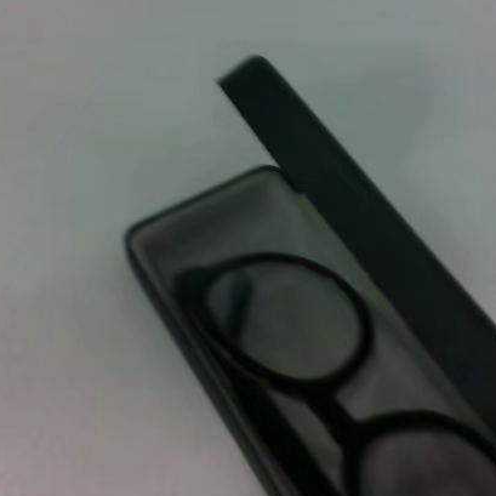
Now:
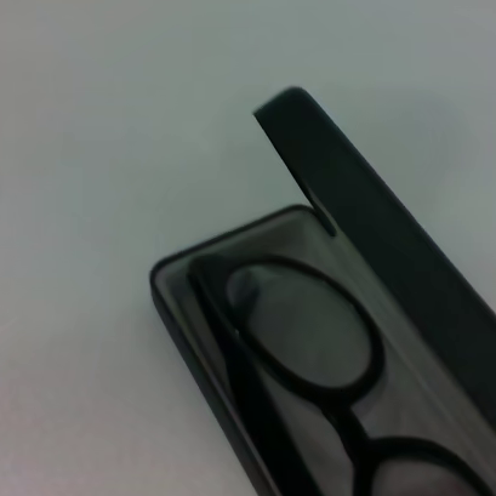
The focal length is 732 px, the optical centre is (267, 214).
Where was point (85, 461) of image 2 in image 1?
[69, 412]
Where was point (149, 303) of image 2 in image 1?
[124, 264]
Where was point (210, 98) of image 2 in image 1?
[177, 61]
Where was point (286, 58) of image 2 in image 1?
[251, 18]
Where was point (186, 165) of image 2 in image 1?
[155, 128]
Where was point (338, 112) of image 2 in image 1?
[304, 69]
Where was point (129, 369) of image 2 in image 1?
[107, 325]
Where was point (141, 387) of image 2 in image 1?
[120, 341]
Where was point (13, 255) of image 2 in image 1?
out of view
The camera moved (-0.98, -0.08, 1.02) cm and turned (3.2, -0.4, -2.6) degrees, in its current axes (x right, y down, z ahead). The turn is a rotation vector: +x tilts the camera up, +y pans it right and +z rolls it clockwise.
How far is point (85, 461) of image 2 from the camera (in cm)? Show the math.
In image 1: (69, 412)
Lens distortion: small
Corrected for the turn = (69, 412) rotated by (-3.2, 0.4, 2.6) degrees = (61, 447)
Disparity in x = 61 - 85 = -24 px
Pixels from centre = 61 - 267 = -206 px
Depth = (focal length · move right - pixels from centre · move ahead) / disparity = (732 · (-0.98) - (-206) · 1.02) / (-24) = (-717.36 - (-210.12)) / (-24) = -507.24 / (-24) = 21.1 cm
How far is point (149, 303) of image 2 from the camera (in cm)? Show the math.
In image 1: (124, 264)
Lens distortion: small
Corrected for the turn = (124, 264) rotated by (-3.2, 0.4, 2.6) degrees = (126, 299)
Disparity in x = 126 - 149 = -23 px
Pixels from centre = 126 - 267 = -141 px
Depth = (focal length · move right - pixels from centre · move ahead) / disparity = (732 · (-0.98) - (-141) · 1.02) / (-23) = (-717.36 - (-143.82)) / (-23) = -573.54 / (-23) = 24.9 cm
